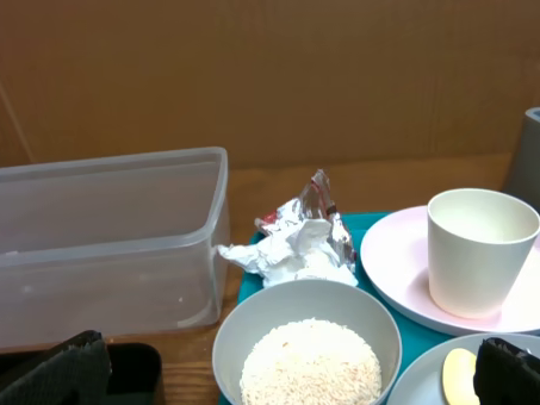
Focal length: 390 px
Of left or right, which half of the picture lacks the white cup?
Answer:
Left.
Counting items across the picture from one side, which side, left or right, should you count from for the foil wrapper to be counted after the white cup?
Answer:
Right.
